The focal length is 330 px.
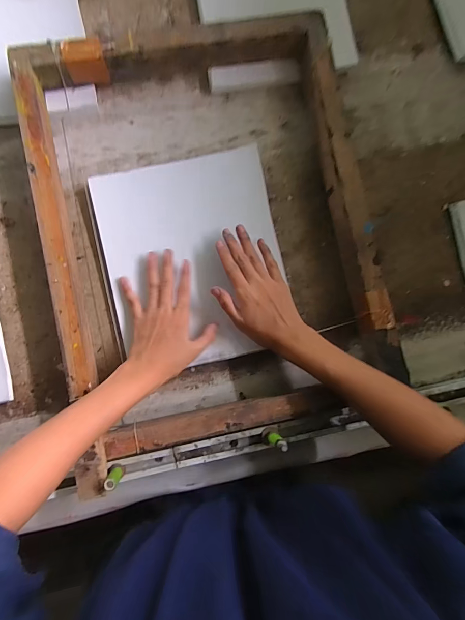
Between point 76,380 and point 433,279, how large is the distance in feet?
1.627

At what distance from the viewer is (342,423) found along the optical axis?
0.418 metres

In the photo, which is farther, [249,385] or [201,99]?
[201,99]

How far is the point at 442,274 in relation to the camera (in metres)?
0.501

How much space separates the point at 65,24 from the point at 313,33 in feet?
1.094

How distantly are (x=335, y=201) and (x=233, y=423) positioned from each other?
0.314m

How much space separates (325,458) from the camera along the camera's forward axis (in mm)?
437

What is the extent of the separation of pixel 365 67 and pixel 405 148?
13.3 centimetres

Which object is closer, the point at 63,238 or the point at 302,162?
the point at 63,238

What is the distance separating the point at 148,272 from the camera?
415 mm

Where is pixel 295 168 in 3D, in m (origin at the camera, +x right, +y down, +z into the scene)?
(0.085, -0.194, 0.492)

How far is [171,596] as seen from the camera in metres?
0.171

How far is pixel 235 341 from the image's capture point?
42.6 centimetres

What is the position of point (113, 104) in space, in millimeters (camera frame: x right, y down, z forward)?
(-167, -278, 462)

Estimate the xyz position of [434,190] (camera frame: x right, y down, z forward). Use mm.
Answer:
(284, -165, 519)

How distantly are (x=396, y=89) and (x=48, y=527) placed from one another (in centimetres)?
76.2

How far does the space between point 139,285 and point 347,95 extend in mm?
410

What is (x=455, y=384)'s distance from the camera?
448 millimetres

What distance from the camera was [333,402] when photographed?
40.0 centimetres

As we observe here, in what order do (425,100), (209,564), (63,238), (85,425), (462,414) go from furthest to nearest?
1. (425,100)
2. (462,414)
3. (63,238)
4. (85,425)
5. (209,564)

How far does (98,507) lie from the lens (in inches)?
15.23

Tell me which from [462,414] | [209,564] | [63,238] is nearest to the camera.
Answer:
[209,564]

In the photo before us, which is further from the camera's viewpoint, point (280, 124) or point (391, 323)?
point (280, 124)
